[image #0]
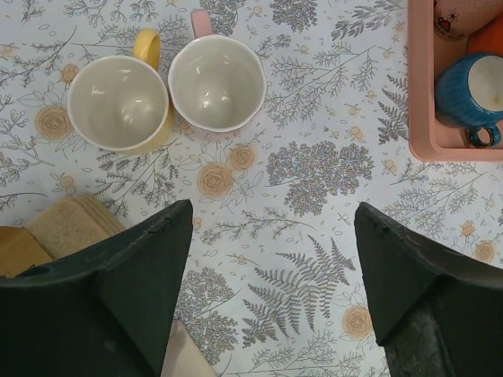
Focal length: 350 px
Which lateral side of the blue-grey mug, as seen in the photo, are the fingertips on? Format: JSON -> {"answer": "left"}
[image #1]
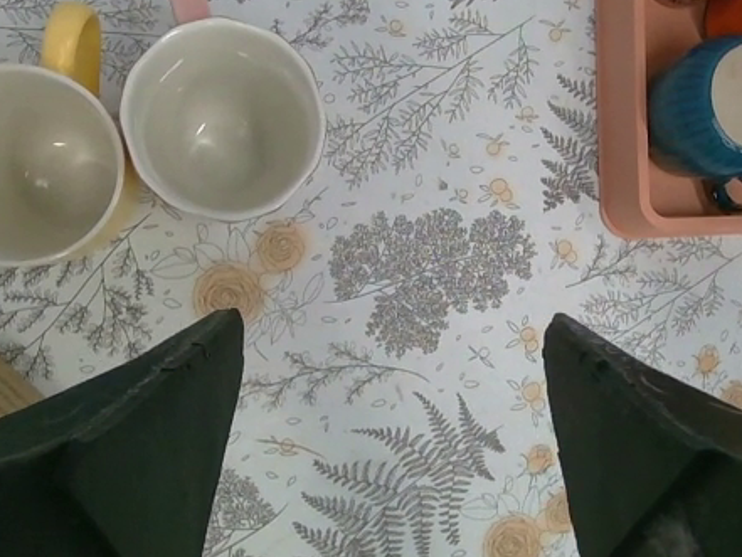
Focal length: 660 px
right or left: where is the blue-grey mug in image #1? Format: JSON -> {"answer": "right"}
